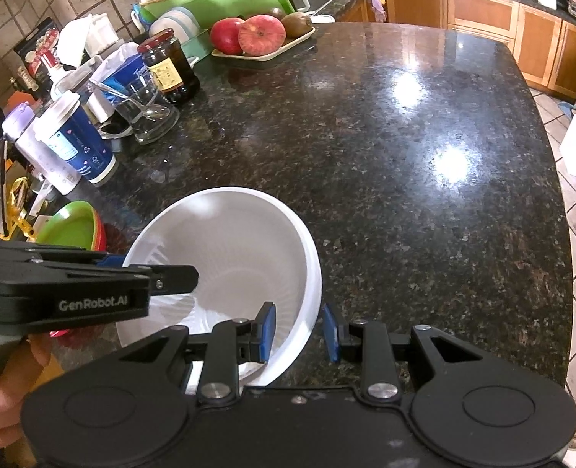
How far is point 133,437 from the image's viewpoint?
3.7 cm

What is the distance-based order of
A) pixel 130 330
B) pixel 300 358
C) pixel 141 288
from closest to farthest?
pixel 141 288 < pixel 130 330 < pixel 300 358

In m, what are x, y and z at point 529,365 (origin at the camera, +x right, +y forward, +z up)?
(0.169, 0.130, -0.092)

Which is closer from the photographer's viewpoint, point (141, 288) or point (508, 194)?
point (141, 288)

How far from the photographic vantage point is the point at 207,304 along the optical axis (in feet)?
0.621

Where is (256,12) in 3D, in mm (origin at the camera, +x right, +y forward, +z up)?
(-80, 519, 518)

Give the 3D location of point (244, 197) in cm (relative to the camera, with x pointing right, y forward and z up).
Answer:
(-2.5, 16.3, 2.1)

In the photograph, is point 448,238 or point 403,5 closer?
point 448,238

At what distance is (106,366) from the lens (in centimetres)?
5.7

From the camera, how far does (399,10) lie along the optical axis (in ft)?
5.454

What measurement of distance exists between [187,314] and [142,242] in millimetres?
58

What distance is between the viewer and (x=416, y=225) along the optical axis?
0.211 metres

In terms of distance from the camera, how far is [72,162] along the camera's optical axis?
0.337 m

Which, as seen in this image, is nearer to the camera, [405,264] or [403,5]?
[405,264]

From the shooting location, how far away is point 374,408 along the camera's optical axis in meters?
0.049

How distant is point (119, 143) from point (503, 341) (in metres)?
0.588

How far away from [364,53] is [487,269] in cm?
37.1

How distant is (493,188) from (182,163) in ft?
1.125

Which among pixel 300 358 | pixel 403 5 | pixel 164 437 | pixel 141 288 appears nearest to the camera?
pixel 164 437

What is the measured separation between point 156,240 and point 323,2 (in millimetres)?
1460

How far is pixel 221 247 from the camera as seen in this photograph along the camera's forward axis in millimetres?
187

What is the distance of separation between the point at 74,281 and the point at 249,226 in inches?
4.28

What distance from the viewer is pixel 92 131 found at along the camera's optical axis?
1.130 feet
